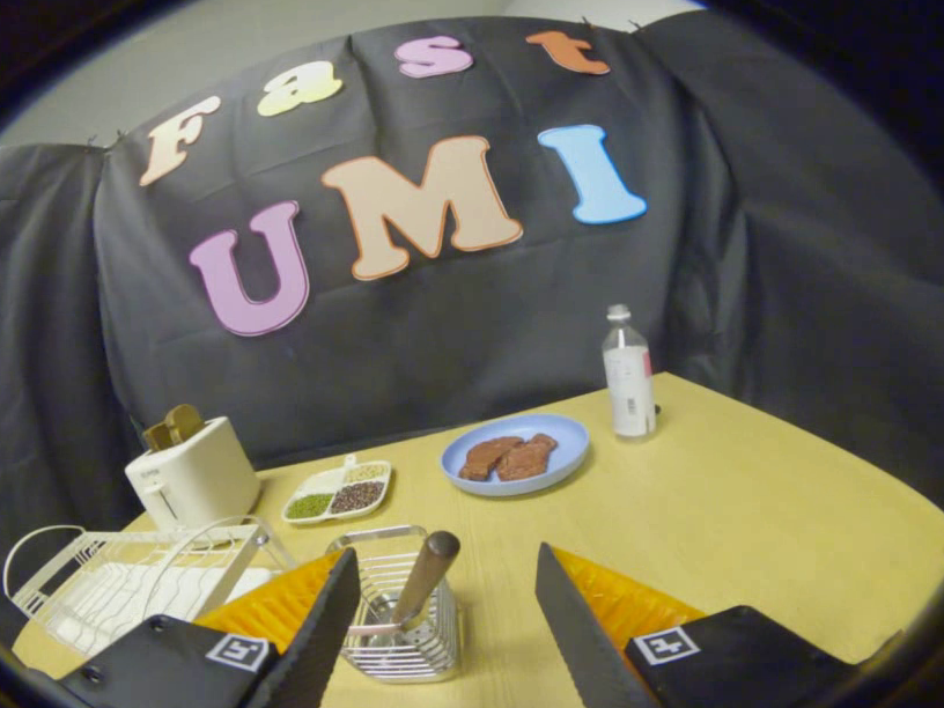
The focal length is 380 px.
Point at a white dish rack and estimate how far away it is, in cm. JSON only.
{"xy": [200, 563], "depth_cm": 36.5}
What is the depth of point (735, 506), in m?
0.288
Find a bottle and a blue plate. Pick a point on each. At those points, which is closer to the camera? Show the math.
Bottle: pixel (627, 352), depth ≈ 42.8 cm
Blue plate: pixel (561, 427), depth ≈ 52.5 cm
Depths: 42.8 < 52.5
Closer: bottle
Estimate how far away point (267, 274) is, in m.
0.727
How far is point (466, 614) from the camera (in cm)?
25.8
